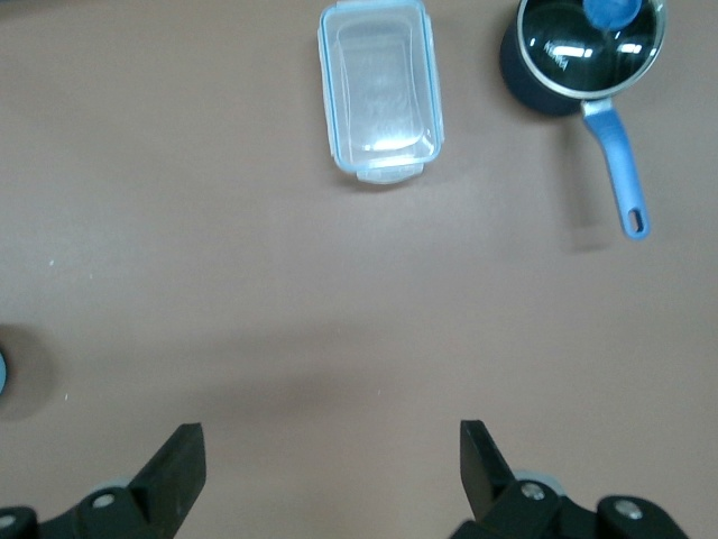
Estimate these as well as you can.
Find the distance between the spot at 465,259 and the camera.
Depth: 23.9in.
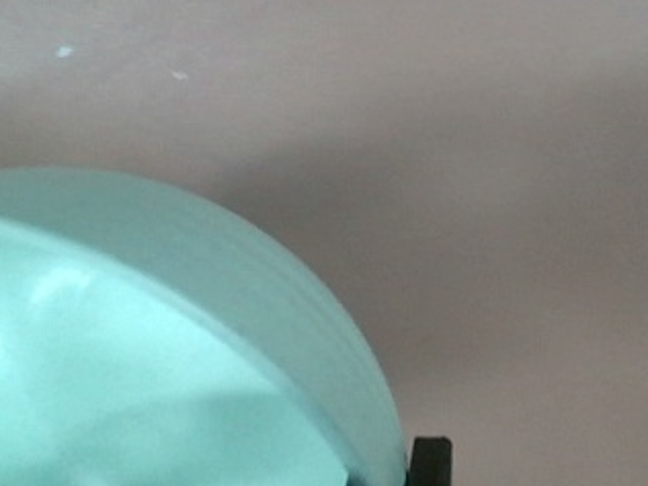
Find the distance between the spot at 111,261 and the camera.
Depth: 4.6in.
